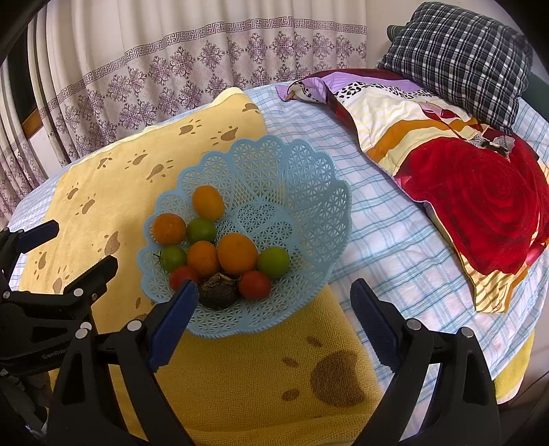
The spot at pixel (334, 185) is how far from the spot at pixel (384, 349)? Give it in cm. Answer: 13.9 cm
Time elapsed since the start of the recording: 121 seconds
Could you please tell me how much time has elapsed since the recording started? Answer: 121 seconds have elapsed.
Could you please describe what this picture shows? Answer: A pale blue perforated basket holding orange, green, red and dark round items sits on a yellow cloth with brown paw prints, with black gripper parts at the edges, a patterned red blanket and a checked pillow nearby, and curtains behind.
closer one? the spot at pixel (137, 278) / the spot at pixel (384, 349) Answer: The spot at pixel (384, 349)
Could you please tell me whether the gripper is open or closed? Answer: The gripper is open.
What's the camera's distance to the basket at (309, 206)? Give it in cm. Answer: 20.9 cm
